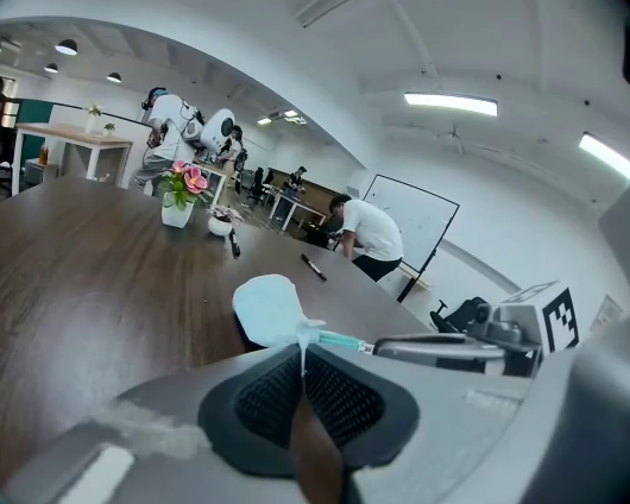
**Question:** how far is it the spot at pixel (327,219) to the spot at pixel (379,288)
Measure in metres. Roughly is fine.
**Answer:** 3.3m.

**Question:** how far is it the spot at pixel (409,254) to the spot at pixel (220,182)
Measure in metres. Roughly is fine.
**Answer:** 2.7m.

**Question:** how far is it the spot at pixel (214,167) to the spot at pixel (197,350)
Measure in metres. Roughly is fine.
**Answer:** 3.0m.

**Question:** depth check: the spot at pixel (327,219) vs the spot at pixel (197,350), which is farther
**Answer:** The spot at pixel (327,219).

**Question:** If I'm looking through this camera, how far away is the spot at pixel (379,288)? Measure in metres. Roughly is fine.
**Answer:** 0.7m.

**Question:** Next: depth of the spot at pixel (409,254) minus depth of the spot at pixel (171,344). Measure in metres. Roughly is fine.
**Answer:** 1.8m.

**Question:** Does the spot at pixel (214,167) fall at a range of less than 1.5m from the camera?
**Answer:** No.

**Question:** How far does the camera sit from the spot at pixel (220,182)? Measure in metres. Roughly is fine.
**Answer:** 2.4m.

